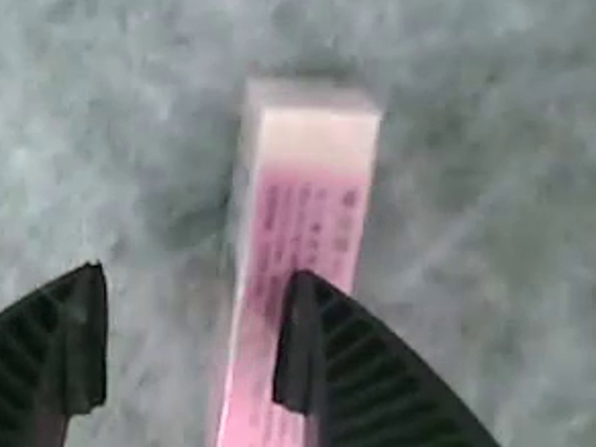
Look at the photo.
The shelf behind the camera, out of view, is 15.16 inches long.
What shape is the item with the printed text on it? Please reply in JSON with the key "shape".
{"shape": "long rectangular block"}
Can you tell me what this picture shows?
A blurry close-up of a pink and white box-like item with printed text, lying on a mottled grey surface near two black ribbed gripper fingers.
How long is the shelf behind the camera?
15.16 inches
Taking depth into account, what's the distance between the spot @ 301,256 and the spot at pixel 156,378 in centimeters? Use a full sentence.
The spot @ 301,256 and the spot at pixel 156,378 sit about 3.3 cm from each other.
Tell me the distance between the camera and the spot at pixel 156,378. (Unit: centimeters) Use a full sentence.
The distance from the camera to the spot at pixel 156,378 is 14.5 cm.
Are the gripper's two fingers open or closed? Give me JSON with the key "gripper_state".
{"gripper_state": "open"}
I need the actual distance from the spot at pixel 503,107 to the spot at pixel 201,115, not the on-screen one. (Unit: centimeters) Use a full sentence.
The direct distance between the spot at pixel 503,107 and the spot at pixel 201,115 works out to 4.3 cm.
